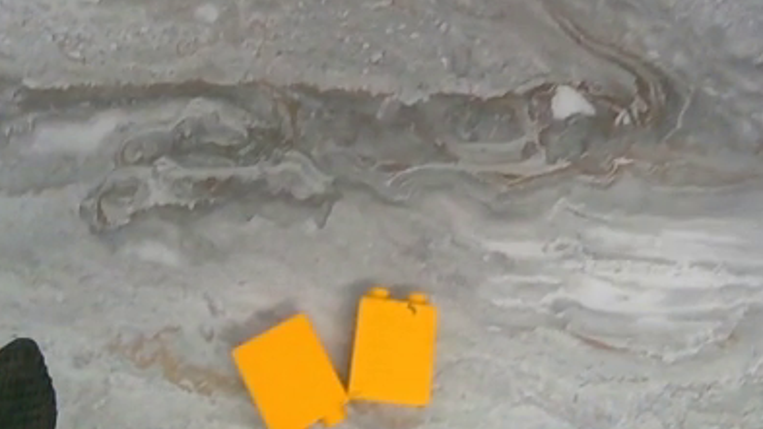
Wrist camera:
Am I right that the orange lego brick at [284, 365] is wider than 2 centimetres? -> yes
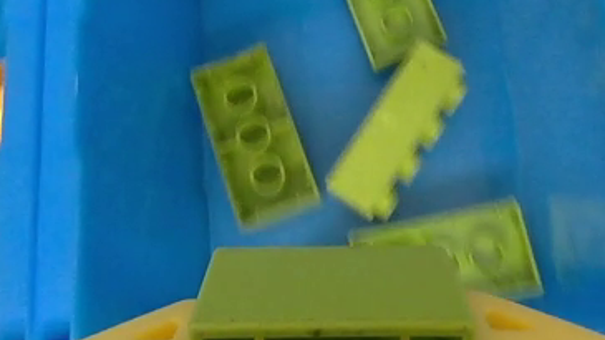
Am I right that the lime green brick at [262, 161] is wider than 5.6 centimetres? -> no
